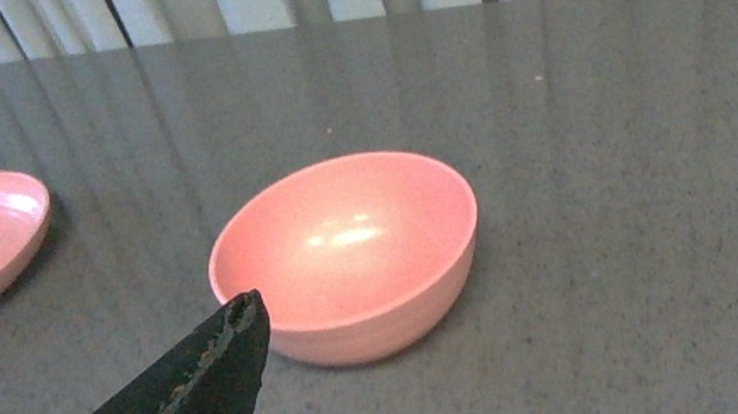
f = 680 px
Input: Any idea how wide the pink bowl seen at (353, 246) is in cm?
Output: 13.0
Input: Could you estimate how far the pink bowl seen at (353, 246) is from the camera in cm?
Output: 39.8
